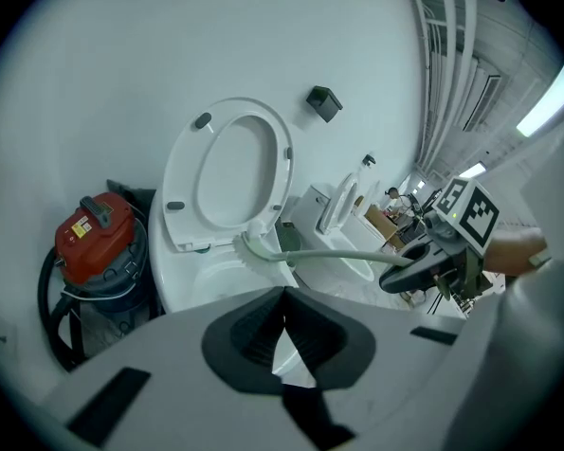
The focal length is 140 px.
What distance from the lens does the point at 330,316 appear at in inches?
2.61

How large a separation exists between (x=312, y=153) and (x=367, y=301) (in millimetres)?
1539

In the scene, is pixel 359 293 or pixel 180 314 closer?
pixel 180 314

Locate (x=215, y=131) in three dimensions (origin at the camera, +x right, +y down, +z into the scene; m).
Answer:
(-0.140, -0.199, 0.251)

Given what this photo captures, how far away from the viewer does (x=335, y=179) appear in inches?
53.01

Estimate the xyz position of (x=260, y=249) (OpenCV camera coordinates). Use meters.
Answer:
(-0.038, 0.043, 0.250)

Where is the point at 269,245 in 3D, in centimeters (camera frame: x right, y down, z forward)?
(-4.9, 8.2, 56.8)

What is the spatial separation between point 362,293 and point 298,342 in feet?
5.389

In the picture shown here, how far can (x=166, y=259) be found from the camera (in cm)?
30.3

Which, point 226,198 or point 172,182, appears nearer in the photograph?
point 172,182

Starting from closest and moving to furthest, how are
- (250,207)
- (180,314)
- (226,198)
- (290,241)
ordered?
1. (180,314)
2. (226,198)
3. (250,207)
4. (290,241)

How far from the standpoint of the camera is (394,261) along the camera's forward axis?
0.175 metres

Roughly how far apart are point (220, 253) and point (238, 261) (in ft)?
0.333

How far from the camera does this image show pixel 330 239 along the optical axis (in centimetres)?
96.0

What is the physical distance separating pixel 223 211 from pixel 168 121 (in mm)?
415

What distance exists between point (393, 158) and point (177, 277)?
3.062m

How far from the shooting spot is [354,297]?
1.245m

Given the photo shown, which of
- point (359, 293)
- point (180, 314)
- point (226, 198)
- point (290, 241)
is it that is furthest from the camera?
point (359, 293)

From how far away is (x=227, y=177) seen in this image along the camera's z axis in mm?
350

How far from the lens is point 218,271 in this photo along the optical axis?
460 millimetres

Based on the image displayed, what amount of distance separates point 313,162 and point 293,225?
1.624 feet

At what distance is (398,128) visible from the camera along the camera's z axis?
137.9 cm
